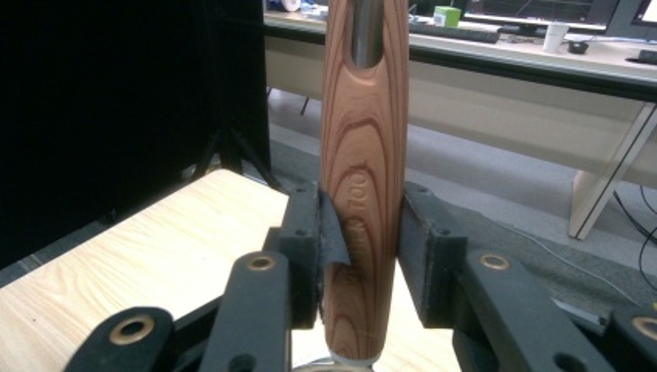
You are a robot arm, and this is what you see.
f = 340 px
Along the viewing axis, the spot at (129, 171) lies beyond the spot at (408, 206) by 43.7 inches.
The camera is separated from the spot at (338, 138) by 3.5 inches.
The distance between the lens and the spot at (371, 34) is 3.1 inches.
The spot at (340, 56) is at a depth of 3.3 inches.
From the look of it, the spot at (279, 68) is 71.3 inches from the camera.
